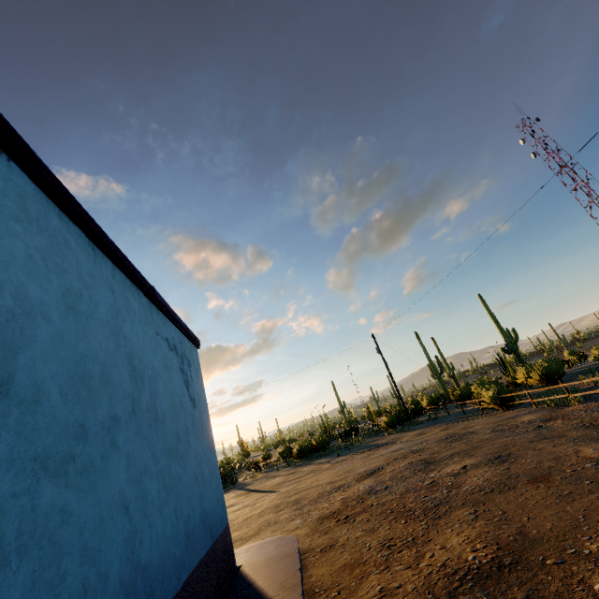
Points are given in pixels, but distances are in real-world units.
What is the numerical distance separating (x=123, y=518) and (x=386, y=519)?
511cm

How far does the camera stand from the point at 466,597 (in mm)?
3031

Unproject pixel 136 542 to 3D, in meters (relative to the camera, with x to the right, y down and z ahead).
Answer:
(-1.61, 2.39, 2.94)

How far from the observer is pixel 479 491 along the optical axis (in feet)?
18.5

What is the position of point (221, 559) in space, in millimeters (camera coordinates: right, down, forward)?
(-1385, 4604, 5309)

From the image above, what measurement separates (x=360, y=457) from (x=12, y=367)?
17374 mm

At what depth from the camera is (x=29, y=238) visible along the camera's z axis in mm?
2615

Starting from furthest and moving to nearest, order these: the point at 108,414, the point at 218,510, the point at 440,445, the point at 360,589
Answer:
the point at 440,445
the point at 218,510
the point at 360,589
the point at 108,414

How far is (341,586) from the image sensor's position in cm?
411

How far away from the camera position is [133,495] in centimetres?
312

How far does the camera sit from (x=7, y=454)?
6.11ft

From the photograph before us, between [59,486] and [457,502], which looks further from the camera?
[457,502]

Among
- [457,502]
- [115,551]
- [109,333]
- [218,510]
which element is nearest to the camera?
[115,551]

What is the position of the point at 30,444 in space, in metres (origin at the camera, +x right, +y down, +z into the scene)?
(-1.84, 0.99, 2.05)

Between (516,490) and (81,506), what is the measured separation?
6.31m

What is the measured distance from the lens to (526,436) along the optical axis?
8.80m

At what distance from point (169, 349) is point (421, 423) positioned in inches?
923

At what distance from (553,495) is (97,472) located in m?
6.06

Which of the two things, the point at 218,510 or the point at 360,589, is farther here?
the point at 218,510

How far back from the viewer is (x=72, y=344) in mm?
2803

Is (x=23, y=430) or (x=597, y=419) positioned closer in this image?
(x=23, y=430)

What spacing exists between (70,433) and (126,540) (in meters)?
1.23

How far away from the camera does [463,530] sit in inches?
172
